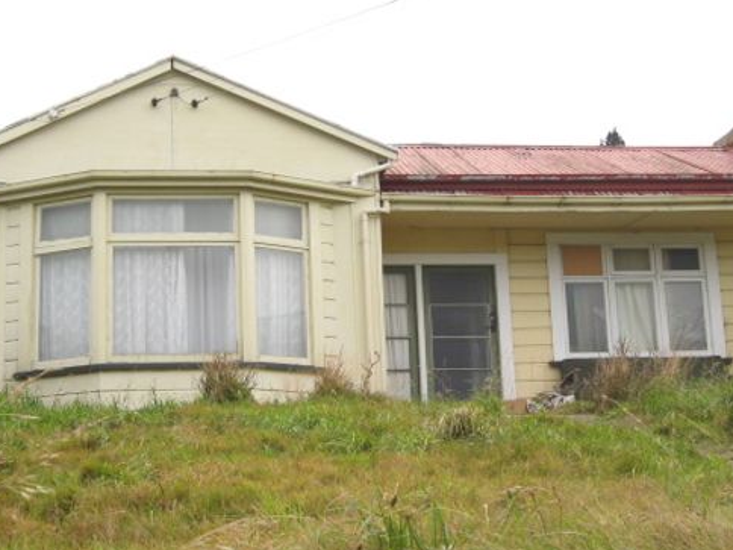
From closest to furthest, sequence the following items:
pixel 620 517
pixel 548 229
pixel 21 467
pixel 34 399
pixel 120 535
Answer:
pixel 620 517 < pixel 120 535 < pixel 21 467 < pixel 34 399 < pixel 548 229

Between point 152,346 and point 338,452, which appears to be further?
point 152,346

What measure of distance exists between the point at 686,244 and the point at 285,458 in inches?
352

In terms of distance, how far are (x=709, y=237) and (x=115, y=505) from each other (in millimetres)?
10852

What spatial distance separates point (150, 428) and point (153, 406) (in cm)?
145

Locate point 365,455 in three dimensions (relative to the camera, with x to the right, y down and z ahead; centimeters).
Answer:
(0, 127, 990)

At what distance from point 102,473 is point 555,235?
8904 millimetres

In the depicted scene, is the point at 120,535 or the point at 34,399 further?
the point at 34,399

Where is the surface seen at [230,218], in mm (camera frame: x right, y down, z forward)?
(-1412, -584, 14656)

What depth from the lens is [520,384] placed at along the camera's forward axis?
54.0 feet

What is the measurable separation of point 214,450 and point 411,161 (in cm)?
815

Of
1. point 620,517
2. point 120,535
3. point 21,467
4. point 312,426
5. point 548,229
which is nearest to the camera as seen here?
point 620,517

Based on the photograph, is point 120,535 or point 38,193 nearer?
point 120,535

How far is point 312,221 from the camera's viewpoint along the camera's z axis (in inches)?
597

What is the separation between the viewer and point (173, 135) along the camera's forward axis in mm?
15102

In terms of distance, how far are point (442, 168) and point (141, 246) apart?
4.25 meters

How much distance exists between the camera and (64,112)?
1492 cm

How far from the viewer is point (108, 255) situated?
46.9ft

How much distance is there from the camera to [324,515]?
708 cm

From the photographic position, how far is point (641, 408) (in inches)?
513

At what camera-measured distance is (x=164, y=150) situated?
49.4 ft

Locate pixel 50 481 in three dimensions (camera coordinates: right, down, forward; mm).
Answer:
(-2013, 1313, 9012)

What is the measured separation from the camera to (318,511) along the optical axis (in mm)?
7689
